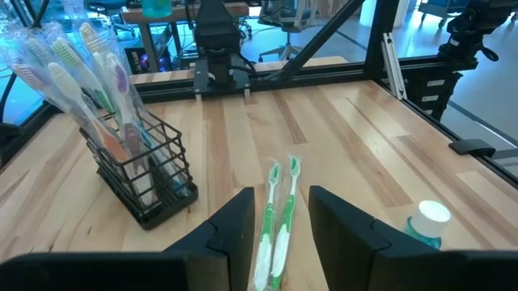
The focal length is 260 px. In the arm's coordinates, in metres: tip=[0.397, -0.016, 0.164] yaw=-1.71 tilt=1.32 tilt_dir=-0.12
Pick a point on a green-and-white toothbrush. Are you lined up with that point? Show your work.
Green-and-white toothbrush: at (285, 230)
Where the gripper would land if it went straight down: below the image
Error right in the image: about 0.007 m
Error up in the image: about 0.107 m
Image right, in the arm's axes = (cos(yaw), sin(yaw)) = (cos(-1.71), sin(-1.71)) = (-0.139, -0.990)
Image up, in the arm's axes = (-sin(yaw), cos(yaw)) = (0.990, -0.139)
Move = error right * image right + error up * image up = 0.007 * (-0.139, -0.990) + 0.107 * (0.990, -0.139) = (0.105, -0.022) m
Target = tip + move = (0.397, -0.016) + (0.105, -0.022) = (0.502, -0.038) m
Length of the move = sqrt(0.105^2 + (-0.022)^2) = 0.107 m
Lined up (within 0.02 m)? 0.107 >= 0.02, so no
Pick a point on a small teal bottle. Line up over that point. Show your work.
Small teal bottle: at (426, 223)
Where the gripper would land if it went straight down: below the image
Error right in the image: about 0.114 m
Error up in the image: about 0.055 m
Image right, in the arm's axes = (cos(yaw), sin(yaw)) = (cos(-1.71), sin(-1.71)) = (-0.139, -0.990)
Image up, in the arm's axes = (-sin(yaw), cos(yaw)) = (0.990, -0.139)
Move = error right * image right + error up * image up = 0.114 * (-0.139, -0.990) + 0.055 * (0.990, -0.139) = (0.039, -0.121) m
Target = tip + move = (0.397, -0.016) + (0.039, -0.121) = (0.436, -0.137) m
Length of the move = sqrt(0.039^2 + (-0.121)^2) = 0.127 m
Lined up to begin with (within 0.02 m)? 0.127 >= 0.02, so no
